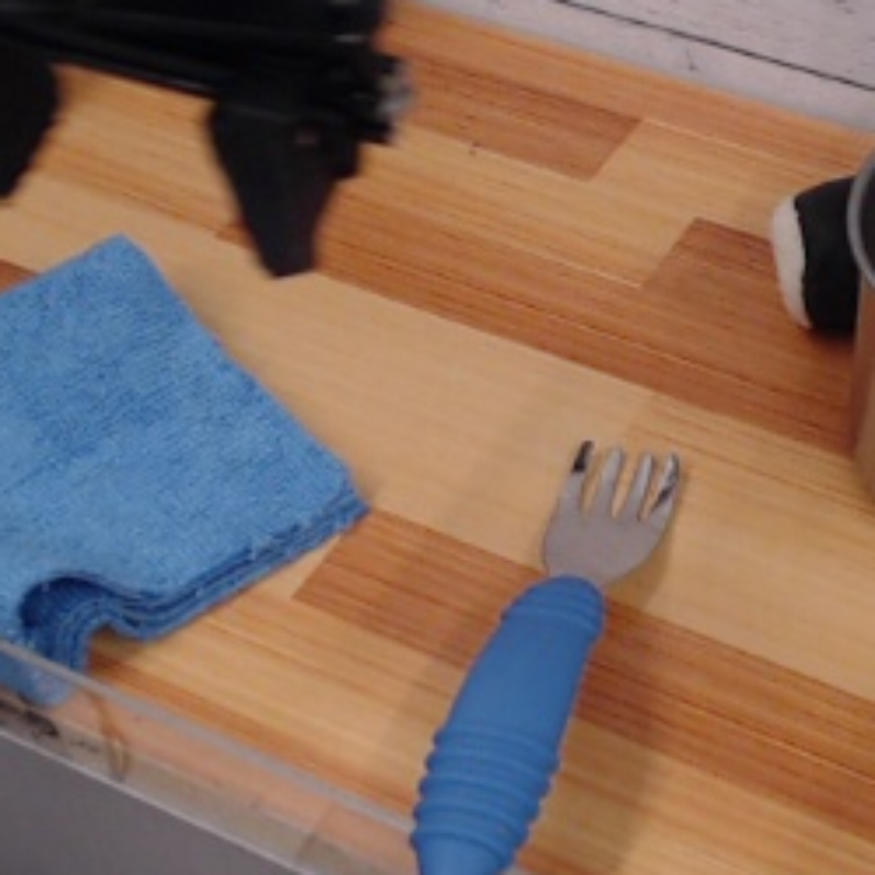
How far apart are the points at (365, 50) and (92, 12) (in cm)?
3.9
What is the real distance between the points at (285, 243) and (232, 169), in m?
0.02
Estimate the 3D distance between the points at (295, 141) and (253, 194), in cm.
2.0
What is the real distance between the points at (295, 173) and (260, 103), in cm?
1.3
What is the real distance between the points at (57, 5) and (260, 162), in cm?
3.7
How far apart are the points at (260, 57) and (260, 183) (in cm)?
2.3
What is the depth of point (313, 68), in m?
0.32
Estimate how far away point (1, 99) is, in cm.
36.2
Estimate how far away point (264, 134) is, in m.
0.32
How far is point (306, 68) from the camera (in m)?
0.31
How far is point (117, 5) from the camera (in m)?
0.31
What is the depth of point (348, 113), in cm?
32.1
